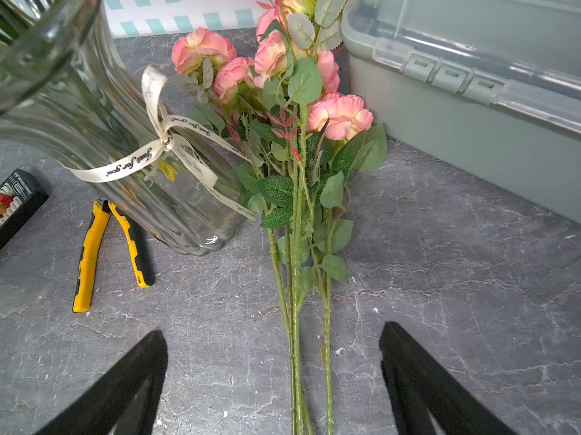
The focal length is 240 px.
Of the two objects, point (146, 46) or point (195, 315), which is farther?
point (146, 46)

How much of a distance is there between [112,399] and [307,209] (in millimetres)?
181

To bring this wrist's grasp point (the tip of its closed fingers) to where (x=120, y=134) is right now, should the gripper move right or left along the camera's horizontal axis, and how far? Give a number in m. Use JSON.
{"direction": "left", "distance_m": 0.084}

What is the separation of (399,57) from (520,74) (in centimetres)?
7.0

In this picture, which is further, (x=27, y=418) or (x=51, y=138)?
(x=27, y=418)

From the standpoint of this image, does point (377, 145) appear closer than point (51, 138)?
No

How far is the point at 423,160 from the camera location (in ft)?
0.90

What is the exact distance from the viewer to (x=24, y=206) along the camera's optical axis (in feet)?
1.00

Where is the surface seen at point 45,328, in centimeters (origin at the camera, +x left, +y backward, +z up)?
(28.6, -26.0, -12.1)

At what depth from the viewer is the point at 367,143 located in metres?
0.24

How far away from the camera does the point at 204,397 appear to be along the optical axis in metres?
0.22

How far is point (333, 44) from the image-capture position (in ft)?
0.69

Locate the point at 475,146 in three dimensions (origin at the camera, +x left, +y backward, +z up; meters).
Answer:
(-0.155, -0.221, 0.056)

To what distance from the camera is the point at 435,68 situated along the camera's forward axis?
0.17 meters

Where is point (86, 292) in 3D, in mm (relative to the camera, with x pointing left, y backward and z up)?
(233, -258, -79)

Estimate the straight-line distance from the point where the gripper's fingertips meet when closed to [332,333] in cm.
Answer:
15.1

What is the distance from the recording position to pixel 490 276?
232mm

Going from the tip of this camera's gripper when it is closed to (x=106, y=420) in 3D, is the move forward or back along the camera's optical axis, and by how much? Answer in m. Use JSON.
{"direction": "back", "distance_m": 0.035}

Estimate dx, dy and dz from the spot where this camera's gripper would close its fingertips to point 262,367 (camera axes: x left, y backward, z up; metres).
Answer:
(0.019, -0.131, -0.080)

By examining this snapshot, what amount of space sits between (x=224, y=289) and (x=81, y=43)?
0.21m

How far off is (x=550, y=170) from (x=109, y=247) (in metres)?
0.43

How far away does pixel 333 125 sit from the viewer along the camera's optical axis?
0.23 m

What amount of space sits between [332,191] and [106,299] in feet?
0.90

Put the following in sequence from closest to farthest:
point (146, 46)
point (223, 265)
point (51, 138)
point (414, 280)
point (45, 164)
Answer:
point (51, 138)
point (414, 280)
point (223, 265)
point (45, 164)
point (146, 46)

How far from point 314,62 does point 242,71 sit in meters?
0.10

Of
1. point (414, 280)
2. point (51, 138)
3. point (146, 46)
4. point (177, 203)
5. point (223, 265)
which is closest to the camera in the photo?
point (51, 138)

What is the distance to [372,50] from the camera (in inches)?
7.43
